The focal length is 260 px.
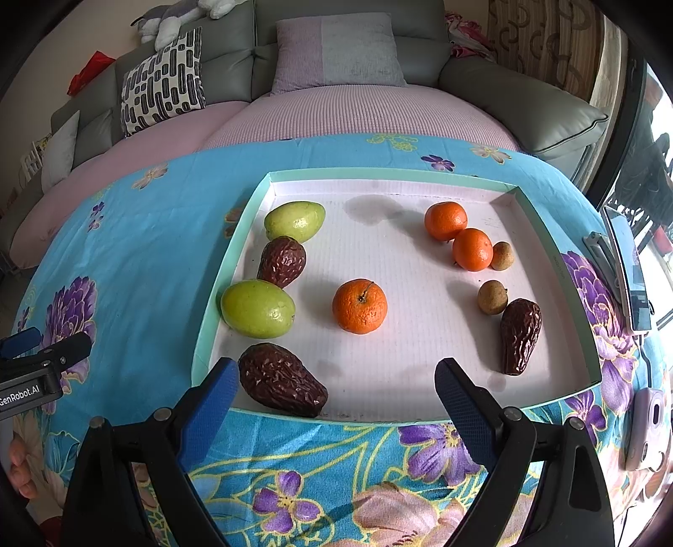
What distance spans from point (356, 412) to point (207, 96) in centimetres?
107.4

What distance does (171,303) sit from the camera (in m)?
0.20

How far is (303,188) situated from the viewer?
0.852 ft

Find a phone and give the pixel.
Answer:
(628, 269)

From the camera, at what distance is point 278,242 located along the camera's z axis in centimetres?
18.3

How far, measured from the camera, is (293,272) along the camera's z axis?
0.18m

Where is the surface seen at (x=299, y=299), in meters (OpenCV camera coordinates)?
(-0.027, 0.007, 0.190)

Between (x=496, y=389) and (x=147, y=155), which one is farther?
(x=147, y=155)

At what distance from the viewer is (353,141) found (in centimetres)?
34.2

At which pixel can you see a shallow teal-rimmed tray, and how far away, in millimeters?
(235, 235), 200 millimeters

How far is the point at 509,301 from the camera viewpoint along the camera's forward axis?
0.18 metres

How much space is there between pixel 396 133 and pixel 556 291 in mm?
333

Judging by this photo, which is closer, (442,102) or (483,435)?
(483,435)

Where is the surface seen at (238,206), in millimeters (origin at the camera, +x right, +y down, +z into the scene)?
(-110, -94, 270)

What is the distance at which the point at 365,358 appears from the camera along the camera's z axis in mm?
163

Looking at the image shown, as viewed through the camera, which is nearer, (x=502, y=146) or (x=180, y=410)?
(x=180, y=410)

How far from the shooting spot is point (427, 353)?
0.531ft

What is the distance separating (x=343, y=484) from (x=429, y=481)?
0.05 meters

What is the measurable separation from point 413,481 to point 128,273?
0.33m
